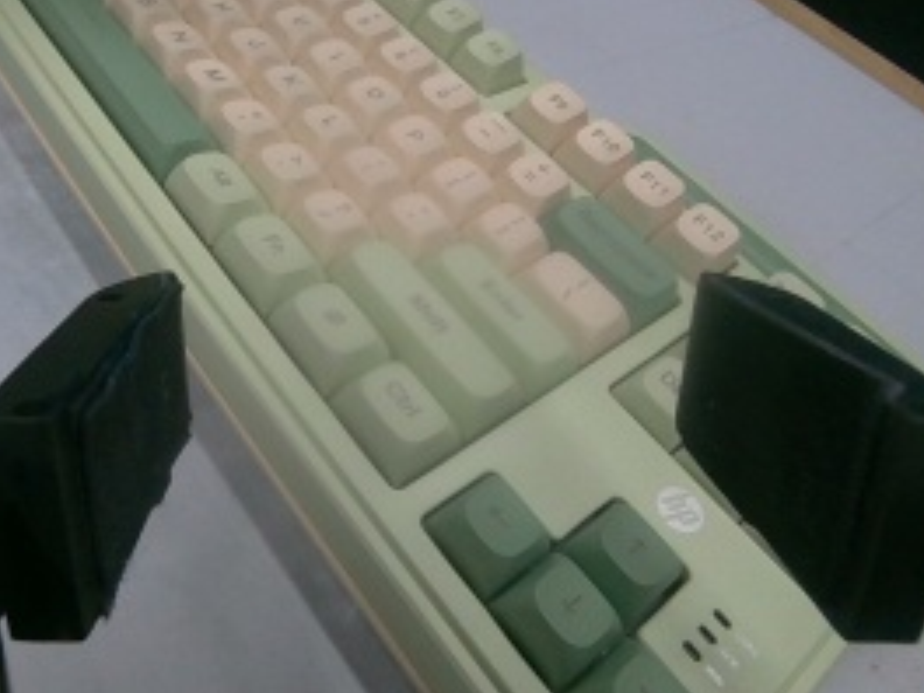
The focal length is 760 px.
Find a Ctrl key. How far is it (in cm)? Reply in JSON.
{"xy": [397, 421], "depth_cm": 14.9}
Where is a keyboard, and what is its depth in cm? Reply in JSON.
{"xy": [439, 243], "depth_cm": 18.5}
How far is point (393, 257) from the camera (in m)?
0.176
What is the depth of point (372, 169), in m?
0.194
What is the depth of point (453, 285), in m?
0.176
